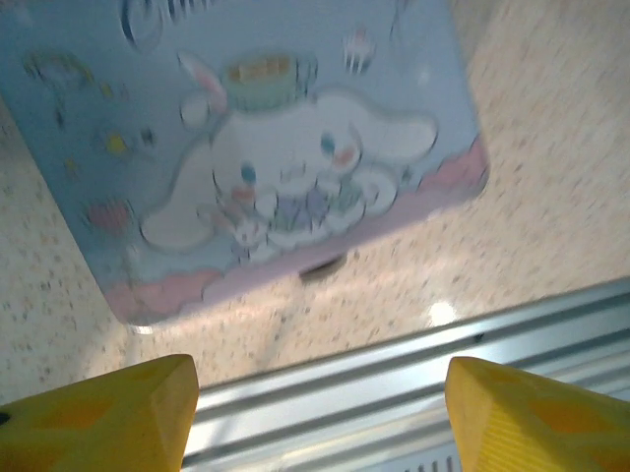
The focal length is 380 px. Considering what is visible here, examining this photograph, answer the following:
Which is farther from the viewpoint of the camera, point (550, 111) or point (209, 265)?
point (550, 111)

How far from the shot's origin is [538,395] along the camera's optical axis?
0.229ft

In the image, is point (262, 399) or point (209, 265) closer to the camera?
point (209, 265)

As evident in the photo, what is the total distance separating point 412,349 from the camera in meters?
0.264

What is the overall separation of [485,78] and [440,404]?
226mm

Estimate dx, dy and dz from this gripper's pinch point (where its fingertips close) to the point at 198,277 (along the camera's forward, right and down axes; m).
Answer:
(0.064, -0.049, -0.017)

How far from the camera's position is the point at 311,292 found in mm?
246

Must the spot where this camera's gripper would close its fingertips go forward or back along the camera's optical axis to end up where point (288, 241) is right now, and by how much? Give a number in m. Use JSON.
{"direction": "forward", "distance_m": 0.068}

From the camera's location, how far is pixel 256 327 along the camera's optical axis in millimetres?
245

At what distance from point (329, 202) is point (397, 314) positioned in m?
0.128

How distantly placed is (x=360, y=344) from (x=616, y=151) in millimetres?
223

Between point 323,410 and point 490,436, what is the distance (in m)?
0.210

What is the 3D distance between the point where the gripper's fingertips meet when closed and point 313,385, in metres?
0.177

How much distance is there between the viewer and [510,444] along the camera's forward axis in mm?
64

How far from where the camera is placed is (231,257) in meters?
0.158

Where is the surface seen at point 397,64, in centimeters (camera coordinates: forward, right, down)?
(15.6, 3.4, -7.0)

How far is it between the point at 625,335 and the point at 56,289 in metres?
0.399

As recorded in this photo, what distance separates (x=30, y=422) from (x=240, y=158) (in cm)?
11.1

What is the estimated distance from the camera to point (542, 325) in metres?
0.278

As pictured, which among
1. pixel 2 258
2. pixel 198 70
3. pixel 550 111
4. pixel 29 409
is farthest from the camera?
pixel 550 111

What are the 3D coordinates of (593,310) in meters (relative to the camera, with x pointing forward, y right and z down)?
(0.282, 0.207, 0.056)

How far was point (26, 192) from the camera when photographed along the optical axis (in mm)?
210

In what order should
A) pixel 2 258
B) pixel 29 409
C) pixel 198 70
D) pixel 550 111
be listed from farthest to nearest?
pixel 550 111
pixel 2 258
pixel 198 70
pixel 29 409

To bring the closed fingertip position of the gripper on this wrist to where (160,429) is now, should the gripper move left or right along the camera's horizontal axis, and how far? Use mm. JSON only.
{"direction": "left", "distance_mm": 32}

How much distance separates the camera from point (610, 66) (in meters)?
0.252

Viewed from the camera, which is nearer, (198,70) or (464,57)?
(198,70)

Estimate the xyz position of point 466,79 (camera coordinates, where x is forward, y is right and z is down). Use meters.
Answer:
(0.161, 0.064, -0.066)
